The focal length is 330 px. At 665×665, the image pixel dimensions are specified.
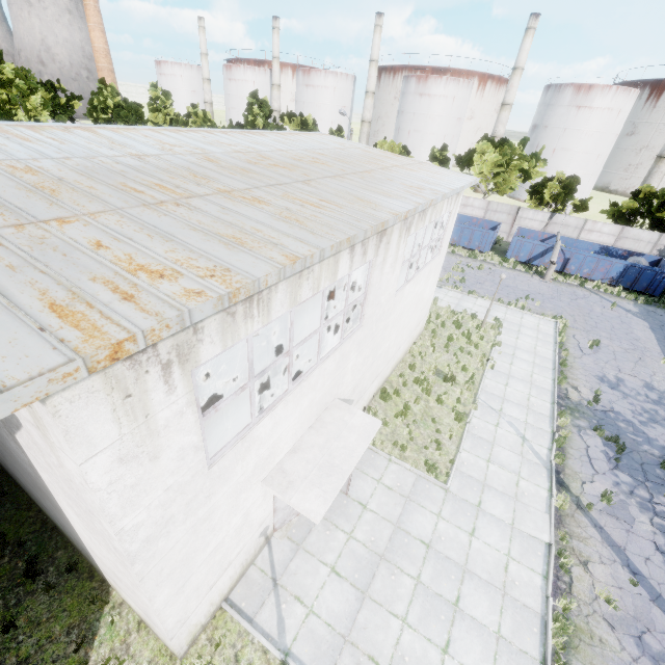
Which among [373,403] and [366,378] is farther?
[373,403]

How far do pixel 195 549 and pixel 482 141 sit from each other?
4379 centimetres

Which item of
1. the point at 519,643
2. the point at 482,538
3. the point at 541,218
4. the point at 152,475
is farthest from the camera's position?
the point at 541,218

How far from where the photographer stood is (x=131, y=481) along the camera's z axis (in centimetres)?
402

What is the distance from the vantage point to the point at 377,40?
59844mm

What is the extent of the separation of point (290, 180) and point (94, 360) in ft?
22.8

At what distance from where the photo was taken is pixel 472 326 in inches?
792

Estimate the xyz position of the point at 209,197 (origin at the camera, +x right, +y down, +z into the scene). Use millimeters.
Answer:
(-2258, -2468, 6098)

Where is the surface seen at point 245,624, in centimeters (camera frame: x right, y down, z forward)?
(-195, 658, 748)

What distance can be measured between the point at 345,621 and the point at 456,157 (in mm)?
45417

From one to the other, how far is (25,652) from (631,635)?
13.7 m

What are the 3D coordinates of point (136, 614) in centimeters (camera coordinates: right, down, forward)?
(-445, 641, 755)

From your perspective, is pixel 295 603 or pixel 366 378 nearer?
pixel 295 603

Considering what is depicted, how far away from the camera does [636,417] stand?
1474cm

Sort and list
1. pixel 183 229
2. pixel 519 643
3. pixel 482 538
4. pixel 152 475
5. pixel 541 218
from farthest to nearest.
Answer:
pixel 541 218 > pixel 482 538 > pixel 519 643 > pixel 183 229 > pixel 152 475

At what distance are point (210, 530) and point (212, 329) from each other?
13.6ft

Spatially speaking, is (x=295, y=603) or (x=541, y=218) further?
(x=541, y=218)

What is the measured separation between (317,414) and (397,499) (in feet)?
14.0

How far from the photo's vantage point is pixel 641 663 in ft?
25.2

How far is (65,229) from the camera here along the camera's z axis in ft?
13.7

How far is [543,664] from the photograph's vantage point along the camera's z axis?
751 cm

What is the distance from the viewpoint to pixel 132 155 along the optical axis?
741cm

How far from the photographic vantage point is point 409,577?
8.70m
